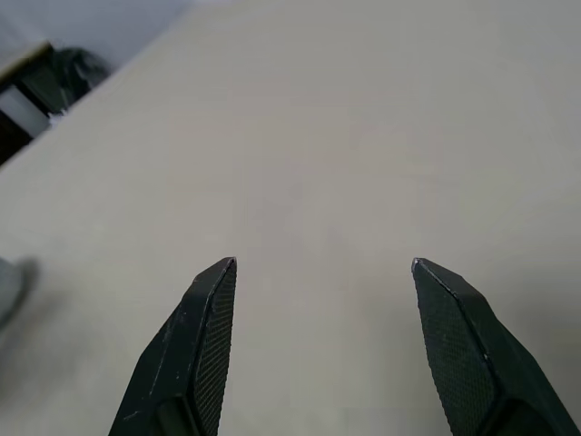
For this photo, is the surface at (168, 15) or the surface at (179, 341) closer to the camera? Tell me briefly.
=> Should be the surface at (179, 341).
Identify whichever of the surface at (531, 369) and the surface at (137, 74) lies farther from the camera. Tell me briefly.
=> That would be the surface at (137, 74).
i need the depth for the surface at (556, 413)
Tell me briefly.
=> Approximately 6.0 cm.
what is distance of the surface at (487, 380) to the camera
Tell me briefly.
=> That's 6.5 cm.
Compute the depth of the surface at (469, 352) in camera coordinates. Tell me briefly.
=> Its depth is about 7.1 cm.
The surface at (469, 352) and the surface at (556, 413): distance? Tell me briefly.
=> About 1.6 cm apart.
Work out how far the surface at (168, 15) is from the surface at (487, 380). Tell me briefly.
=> Best guess: 113.1 cm.
